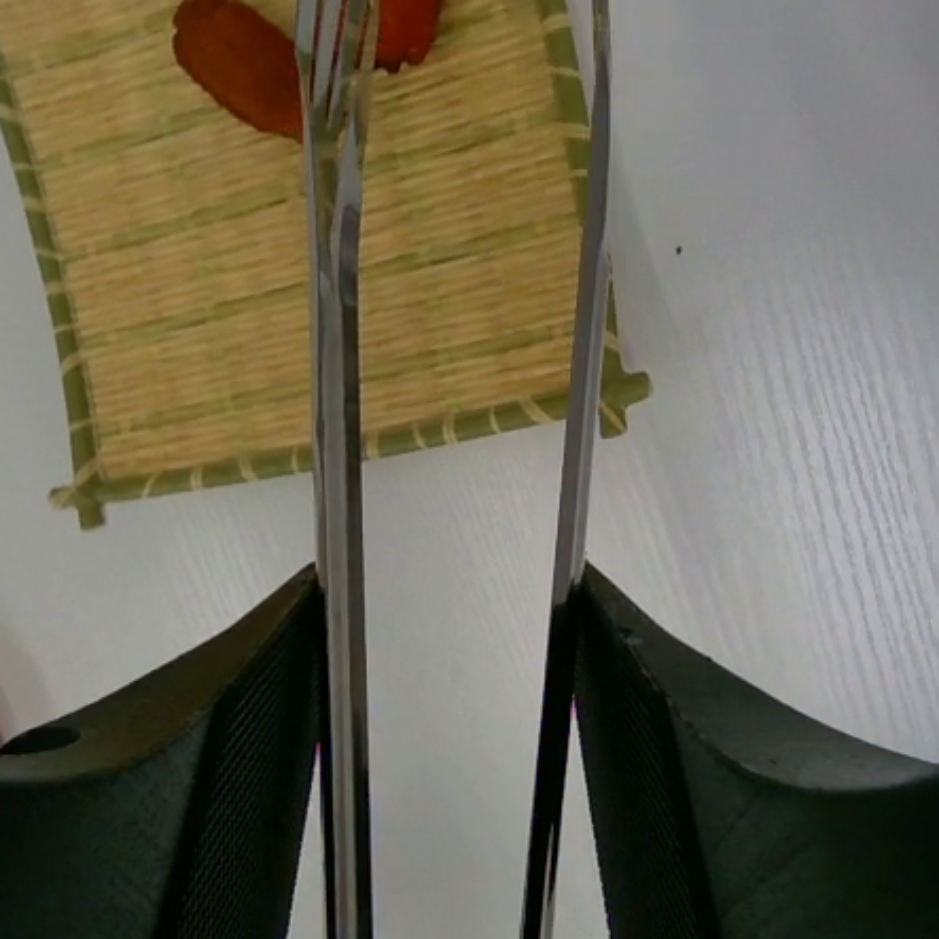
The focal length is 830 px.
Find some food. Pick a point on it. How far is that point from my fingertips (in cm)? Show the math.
Where the fingertips would meet: at (447, 569), depth ≈ 14.9 cm
Food: at (236, 56), depth ≈ 27.2 cm
Forward = object depth − fingertip depth = 27.2 − 14.9 = 12.3 cm
Right of the fingertips ≈ -7.3 cm
Down from the fingertips ≈ -15.2 cm
Distance = √(forward² + right² + down²) = √(12.3² + (-7.3)² + (-15.2)²) = 20.9 cm
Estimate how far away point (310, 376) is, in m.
0.300
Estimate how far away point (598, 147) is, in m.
0.261
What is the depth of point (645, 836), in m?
0.084
